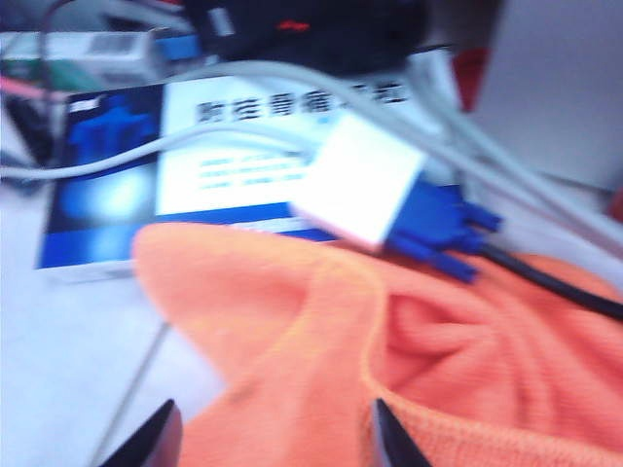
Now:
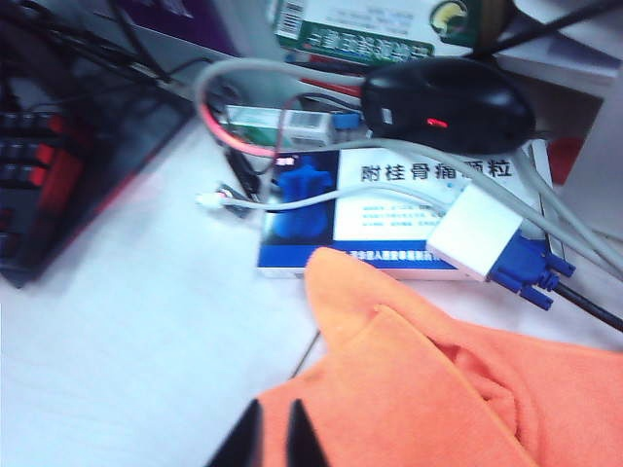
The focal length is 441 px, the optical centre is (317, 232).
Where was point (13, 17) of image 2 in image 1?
out of view
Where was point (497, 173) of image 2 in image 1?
[387, 99]
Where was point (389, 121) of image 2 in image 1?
[229, 30]
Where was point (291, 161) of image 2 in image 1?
[92, 103]
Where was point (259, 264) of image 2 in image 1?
[44, 263]
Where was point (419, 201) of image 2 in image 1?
[281, 146]
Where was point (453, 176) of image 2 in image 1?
[329, 107]
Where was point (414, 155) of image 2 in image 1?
[271, 81]
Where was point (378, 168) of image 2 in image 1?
[221, 105]
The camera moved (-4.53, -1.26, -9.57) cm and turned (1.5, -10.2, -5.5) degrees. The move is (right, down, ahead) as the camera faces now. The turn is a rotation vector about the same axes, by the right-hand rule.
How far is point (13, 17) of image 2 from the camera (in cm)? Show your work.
Match in image 1: out of view, so can't triangulate
Depth ≈ 32.9 cm
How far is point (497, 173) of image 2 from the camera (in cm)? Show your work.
Match in image 1: (387, 99)
Lens distortion: small
Without the rotation = (387, 99) rotated by (-1.5, 10.2, 5.5) degrees = (482, 117)
Parallax in y = 117 - 173 = -56 px
Pixels from centre = 117 - 232 = -115 px
Depth = (focal length * move down - pixels from centre * move ahead) / parallax = (441 * (-1.26) - (-115) * (-9.57)) / (-56) = (-555.66 - 1100.55) / (-56) = -1656.21 / (-56) = 29.6 cm
